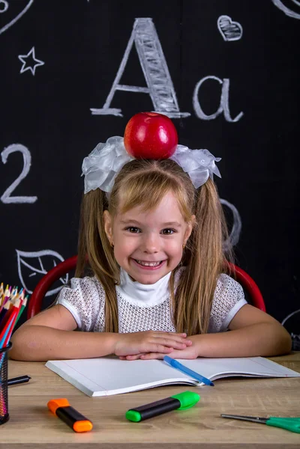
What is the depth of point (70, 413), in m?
1.074
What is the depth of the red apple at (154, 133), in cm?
141.7
